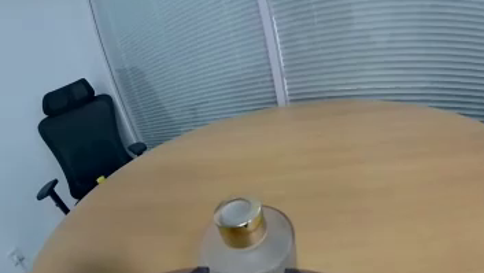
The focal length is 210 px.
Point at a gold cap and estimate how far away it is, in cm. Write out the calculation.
Pixel: (239, 221)
Opposite edges: (214, 222), (265, 222)
Size in pixels = 265 − 214 = 51 px
Physical size ≈ 3.0 cm
Depth = focal length × physical size / size in pixels = 210 × 3.0 / 51 = 12.4 cm
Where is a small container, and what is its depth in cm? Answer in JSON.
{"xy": [248, 246], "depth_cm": 12.0}
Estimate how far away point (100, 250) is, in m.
0.259
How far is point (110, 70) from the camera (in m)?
1.153
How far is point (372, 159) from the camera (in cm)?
31.5
